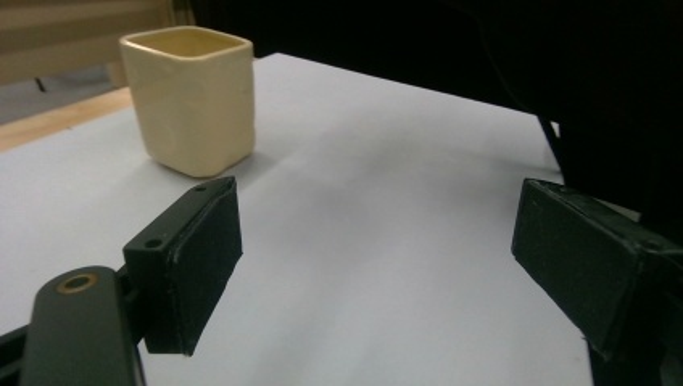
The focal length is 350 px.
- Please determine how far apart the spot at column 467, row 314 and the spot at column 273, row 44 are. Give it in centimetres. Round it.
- ~120 cm
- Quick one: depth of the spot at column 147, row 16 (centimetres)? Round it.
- 166 cm, roughly.
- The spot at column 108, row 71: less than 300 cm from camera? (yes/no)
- yes
